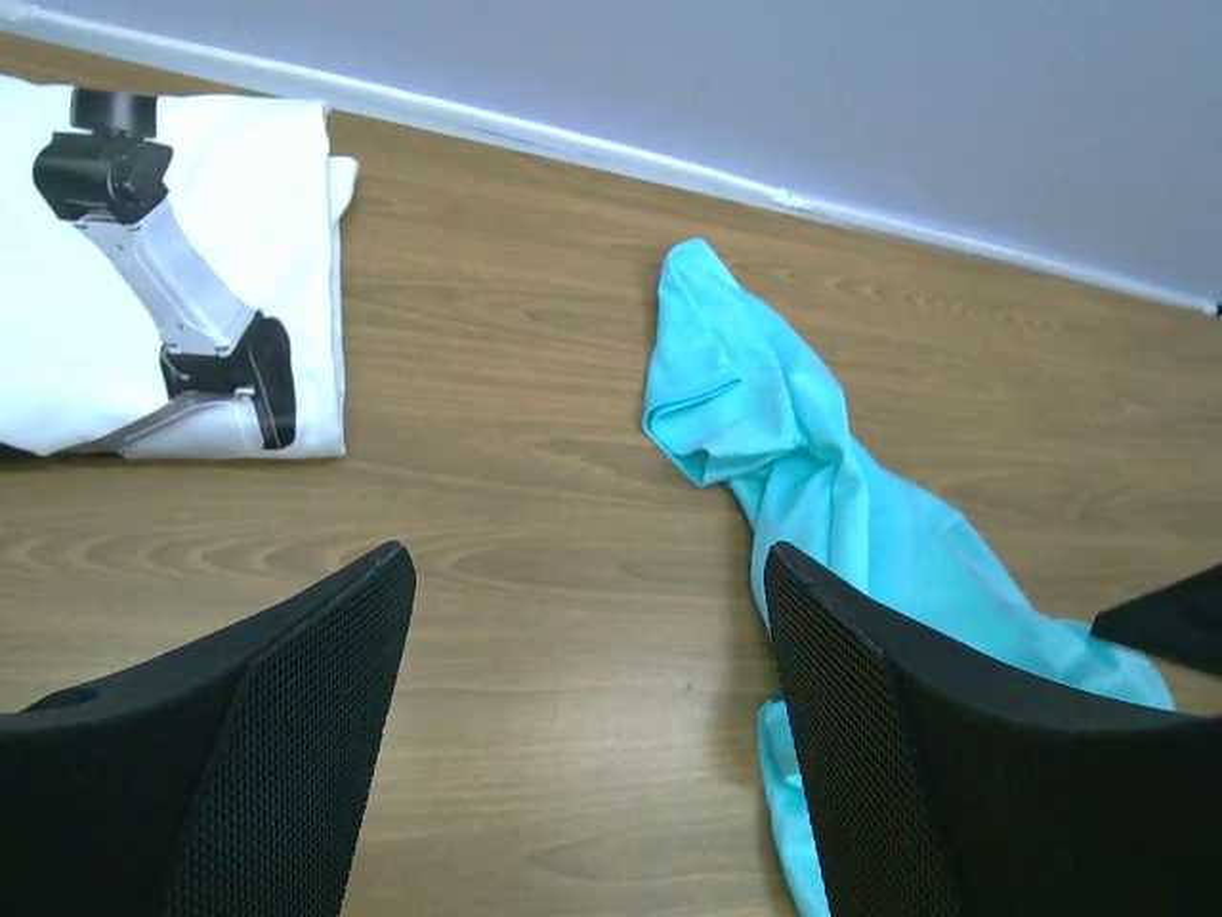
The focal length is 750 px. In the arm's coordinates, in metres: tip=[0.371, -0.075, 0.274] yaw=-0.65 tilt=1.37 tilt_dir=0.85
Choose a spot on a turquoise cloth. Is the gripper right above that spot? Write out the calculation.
Turquoise cloth: at (745, 409)
Going straight down, the gripper lands at: (423, 734)
Offset right in the image ≈ 0.170 m
Offset up in the image ≈ 0.195 m
Image right, in the arm's axes = (cos(yaw), sin(yaw)) = (cos(-0.65), sin(-0.65)) = (0.796, -0.605)
Image up, in the arm's axes = (-sin(yaw), cos(yaw)) = (0.605, 0.796)
Move = offset right × image right + offset up × image up = 0.170 × (0.796, -0.605) + 0.195 × (0.605, 0.796) = (0.253, 0.052) m
New position = tip + move = (0.371, -0.075) + (0.253, 0.052) = (0.624, -0.023) m
Distance to move = √(0.253² + 0.052²) = 0.258 m
Lined up (within 0.02 m)? 0.258 ≥ 0.02, so no
